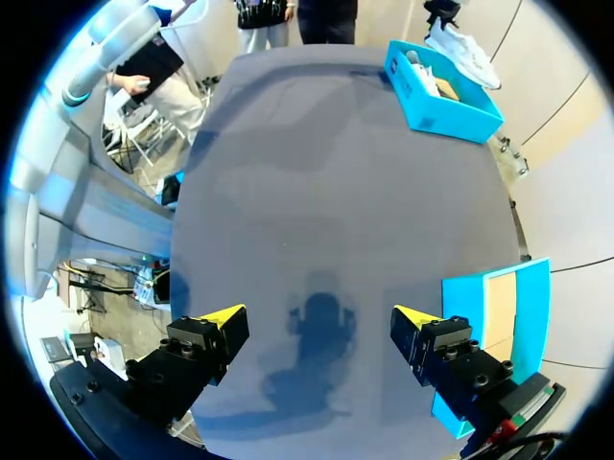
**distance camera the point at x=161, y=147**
1.449 m

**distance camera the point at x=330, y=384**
0.341 m

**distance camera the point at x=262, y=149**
0.463 m

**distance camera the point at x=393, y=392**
0.330 m

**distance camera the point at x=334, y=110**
0.490 m

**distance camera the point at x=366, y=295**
0.384 m

